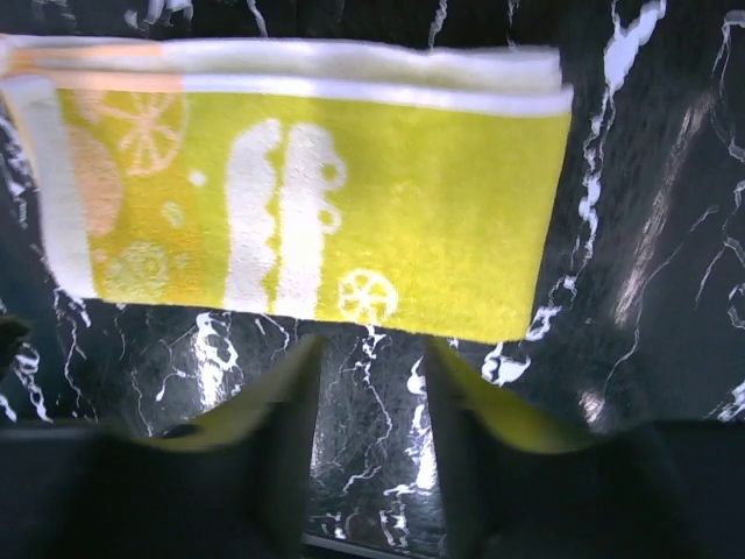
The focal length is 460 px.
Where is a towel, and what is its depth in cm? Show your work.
Location: (340, 181)
Edges: (34, 175), (553, 197)
Size in pixels = √((553 − 34)² + (197 − 175)²) = 519 px
Actual size ≈ 23.3 cm
Distance = focal length × actual size ÷ size in pixels = 460 × 23.3 ÷ 519 = 20.7 cm
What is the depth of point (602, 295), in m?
0.213
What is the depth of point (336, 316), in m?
0.231
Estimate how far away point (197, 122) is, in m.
0.192
